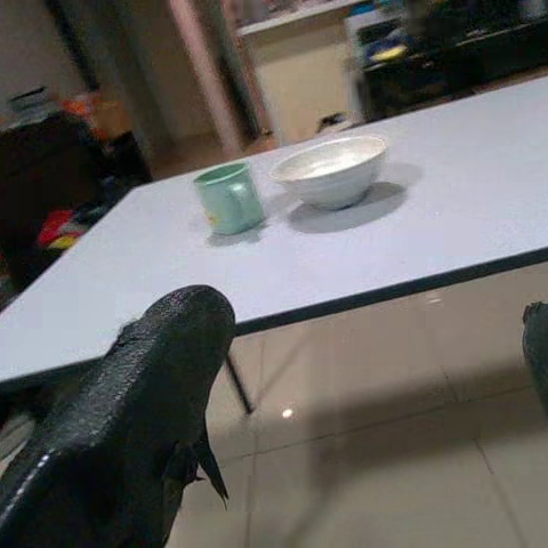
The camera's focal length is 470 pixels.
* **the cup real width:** 7 cm.
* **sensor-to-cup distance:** 58 cm.
